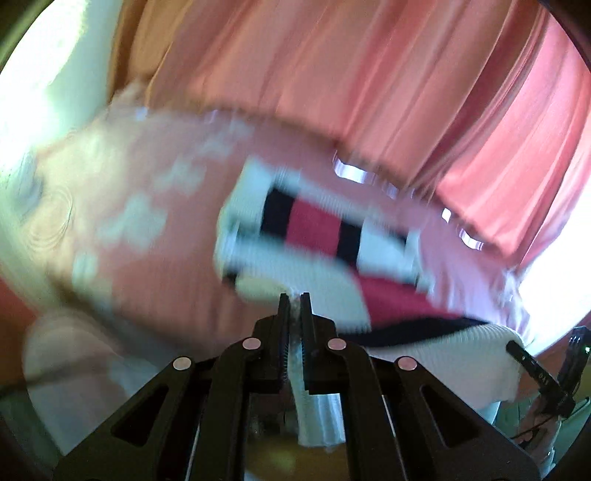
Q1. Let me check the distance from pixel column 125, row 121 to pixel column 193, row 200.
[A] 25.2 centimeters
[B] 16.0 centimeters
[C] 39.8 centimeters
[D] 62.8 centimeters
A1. C

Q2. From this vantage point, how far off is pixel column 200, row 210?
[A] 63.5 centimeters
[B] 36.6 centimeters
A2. B

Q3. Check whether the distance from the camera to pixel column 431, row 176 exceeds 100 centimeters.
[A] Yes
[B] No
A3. B

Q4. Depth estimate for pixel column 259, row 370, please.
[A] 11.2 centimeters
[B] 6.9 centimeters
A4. B

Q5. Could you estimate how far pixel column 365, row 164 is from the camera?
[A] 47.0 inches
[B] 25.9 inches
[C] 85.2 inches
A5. B

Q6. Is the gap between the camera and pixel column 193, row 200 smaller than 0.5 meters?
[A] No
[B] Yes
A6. B

